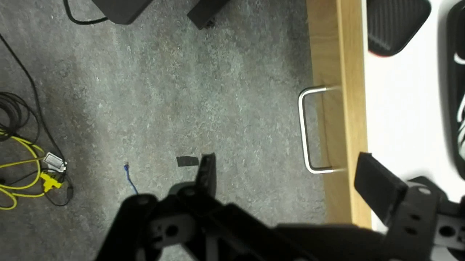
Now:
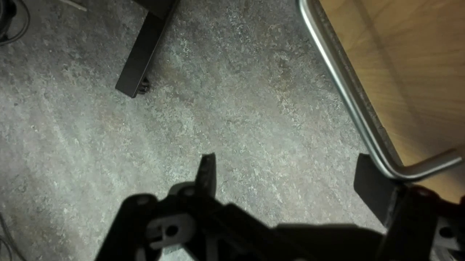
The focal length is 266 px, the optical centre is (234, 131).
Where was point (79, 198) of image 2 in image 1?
[116, 99]
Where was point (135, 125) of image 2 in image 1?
[188, 53]
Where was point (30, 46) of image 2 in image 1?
out of view
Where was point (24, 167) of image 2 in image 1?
[70, 55]
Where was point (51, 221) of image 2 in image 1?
[84, 110]
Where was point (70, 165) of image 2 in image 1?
[116, 68]
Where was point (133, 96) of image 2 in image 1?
[200, 28]
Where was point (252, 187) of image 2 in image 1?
[269, 136]
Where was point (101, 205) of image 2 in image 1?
[134, 111]
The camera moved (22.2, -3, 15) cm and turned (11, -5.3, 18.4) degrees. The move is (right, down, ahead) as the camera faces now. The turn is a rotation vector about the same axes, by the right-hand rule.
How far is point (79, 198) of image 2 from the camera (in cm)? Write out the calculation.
Match in image 1: (116, 99)
Lens distortion: small
Without the rotation = (116, 99) rotated by (-11, 5.3, -18.4) degrees = (147, 184)
Disparity in x = 147 - 79 = 68 px
Pixels from centre = 147 - 234 = -87 px
Depth = (focal length × move right - pixels from centre × move ahead) / disparity = (266 × 22.2 - (-87) × 15) / 68 = (5905.2 - (-1305)) / 68 = 7210.2 / 68 = 106.0 cm
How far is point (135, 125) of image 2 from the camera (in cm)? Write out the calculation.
Match in image 1: (188, 53)
Lens distortion: small
Without the rotation = (188, 53) rotated by (-11, 5.3, -18.4) degrees = (200, 120)
Disparity in x = 200 - 135 = 65 px
Pixels from centre = 200 - 234 = -34 px
Depth = (focal length × move right - pixels from centre × move ahead) / disparity = (266 × 22.2 - (-34) × 15) / 65 = (5905.2 - (-510)) / 65 = 6415.2 / 65 = 98.7 cm
